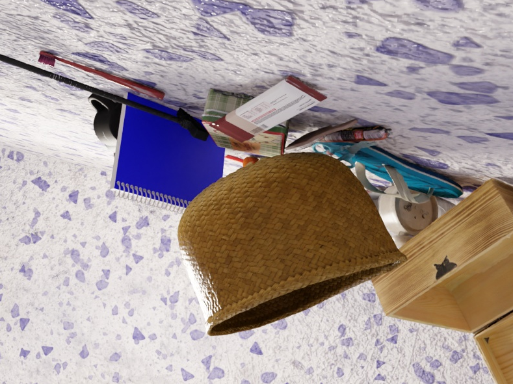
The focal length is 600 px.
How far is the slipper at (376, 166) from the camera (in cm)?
96.9
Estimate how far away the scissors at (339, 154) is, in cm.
86.4
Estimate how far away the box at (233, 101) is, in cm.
87.3
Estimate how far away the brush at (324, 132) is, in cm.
81.3
